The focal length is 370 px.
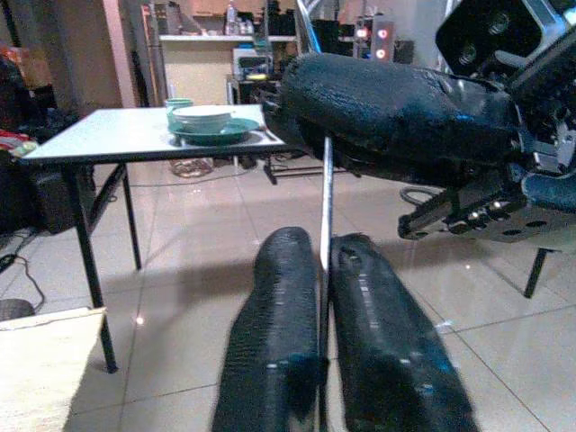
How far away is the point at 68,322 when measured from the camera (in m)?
0.332

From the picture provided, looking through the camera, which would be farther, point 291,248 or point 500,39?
point 500,39

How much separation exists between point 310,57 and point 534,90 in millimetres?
69

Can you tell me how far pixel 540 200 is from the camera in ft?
0.329

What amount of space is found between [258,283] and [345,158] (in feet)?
0.178

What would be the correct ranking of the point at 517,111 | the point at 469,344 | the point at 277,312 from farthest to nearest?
the point at 469,344
the point at 517,111
the point at 277,312

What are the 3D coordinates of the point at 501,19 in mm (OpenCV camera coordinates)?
(80, -75, 136)

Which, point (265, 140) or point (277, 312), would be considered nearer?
point (277, 312)

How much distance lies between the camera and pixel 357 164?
11.6 cm

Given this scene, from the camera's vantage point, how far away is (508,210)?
10.4 centimetres

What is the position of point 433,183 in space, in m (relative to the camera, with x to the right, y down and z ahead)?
(0.049, -0.011, 0.123)

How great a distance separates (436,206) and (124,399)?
3.525ft

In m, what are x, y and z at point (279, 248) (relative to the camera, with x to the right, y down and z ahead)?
(-0.003, 0.007, 0.085)

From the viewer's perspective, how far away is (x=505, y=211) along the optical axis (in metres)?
0.105

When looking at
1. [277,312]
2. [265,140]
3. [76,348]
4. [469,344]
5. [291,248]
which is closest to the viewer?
[277,312]

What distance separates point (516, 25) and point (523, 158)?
6.2 cm

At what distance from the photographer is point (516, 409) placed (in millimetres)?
964

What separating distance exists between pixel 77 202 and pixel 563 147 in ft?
3.130

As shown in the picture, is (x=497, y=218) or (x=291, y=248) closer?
(x=291, y=248)

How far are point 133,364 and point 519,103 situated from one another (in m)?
1.169

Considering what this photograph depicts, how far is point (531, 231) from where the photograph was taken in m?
0.116

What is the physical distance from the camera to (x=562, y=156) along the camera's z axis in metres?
0.105

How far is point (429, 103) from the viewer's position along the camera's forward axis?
9.4 centimetres
